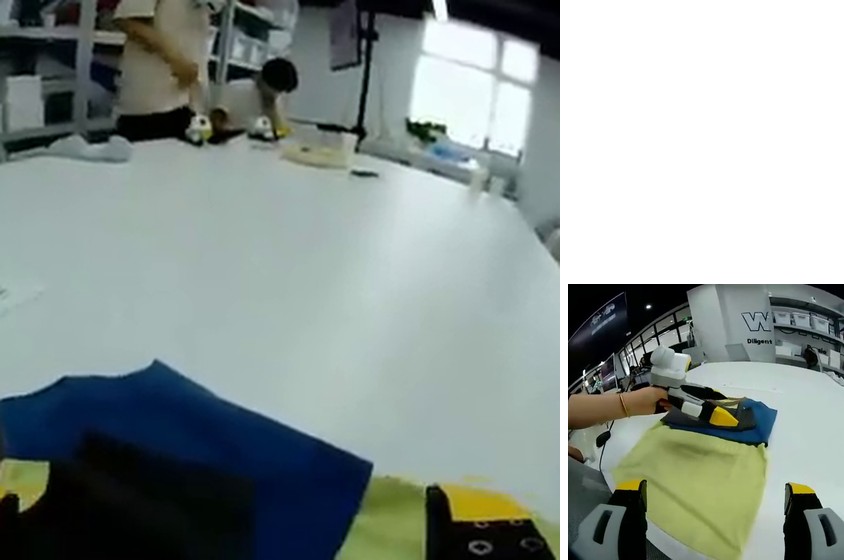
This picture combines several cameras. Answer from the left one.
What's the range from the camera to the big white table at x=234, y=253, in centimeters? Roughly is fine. About 45 cm from the camera.
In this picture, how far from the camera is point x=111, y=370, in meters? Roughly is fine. Approximately 0.24 m.
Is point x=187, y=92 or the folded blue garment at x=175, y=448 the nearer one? Pretty sure it's the folded blue garment at x=175, y=448.
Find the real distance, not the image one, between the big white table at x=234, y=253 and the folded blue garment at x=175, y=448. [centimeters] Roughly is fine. Estimated: 28 cm.
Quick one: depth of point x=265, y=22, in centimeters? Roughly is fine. It's roughly 373 cm from the lens.
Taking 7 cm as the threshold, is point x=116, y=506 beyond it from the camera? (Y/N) Y
